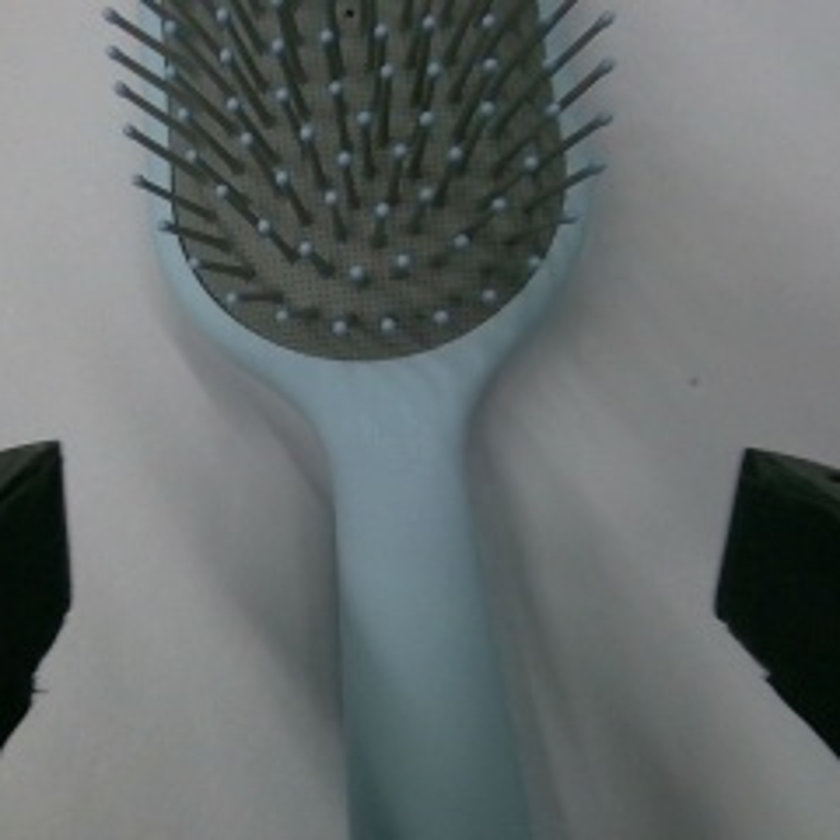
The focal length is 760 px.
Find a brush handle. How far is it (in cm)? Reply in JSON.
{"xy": [435, 761], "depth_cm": 10.9}
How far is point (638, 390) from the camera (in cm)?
13.1
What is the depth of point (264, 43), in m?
0.117
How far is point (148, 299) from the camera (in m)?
0.142
